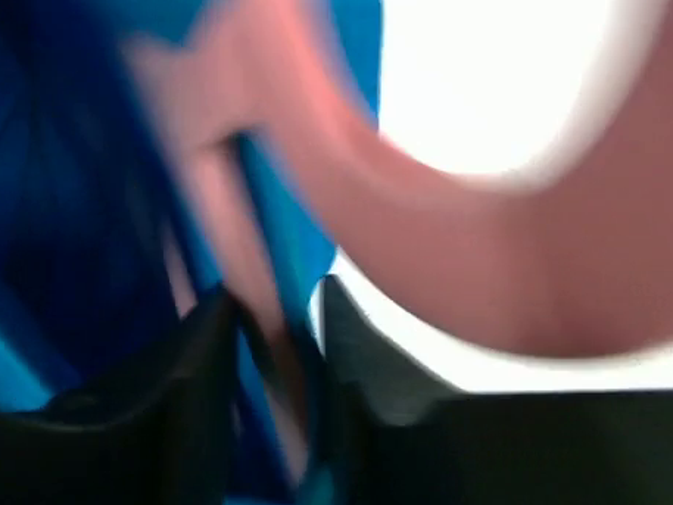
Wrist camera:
[INFO] distant one of pixel (223, 448), pixel (603, 495): pixel (223, 448)
[INFO] est. distance pixel (223, 448) to pixel (470, 122) (centimeters): 23.5
[INFO] pixel (133, 476) depth (centimeters): 5.9
[INFO] depth diff pixel (414, 339) - pixel (276, 312) (centimeters): 13.5
